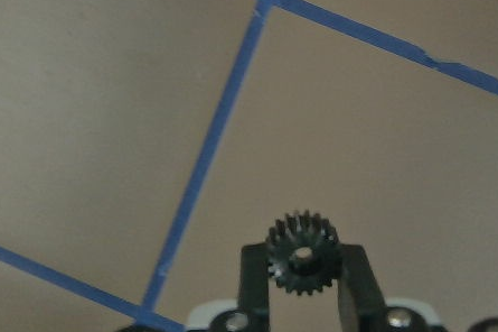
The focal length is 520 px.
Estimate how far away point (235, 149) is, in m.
0.35
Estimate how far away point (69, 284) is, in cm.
37.5
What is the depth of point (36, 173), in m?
0.37
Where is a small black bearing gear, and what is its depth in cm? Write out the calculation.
Position in the image: (302, 242)
Edge pixels: (301, 215), (307, 292)
Size in the image = sqrt((307 - 301)^2 + (292 - 215)^2) = 77 px
Real size: about 2.1 cm
Distance = focal length * real size / size in the image = 520 * 2.1 / 77 = 14.2 cm
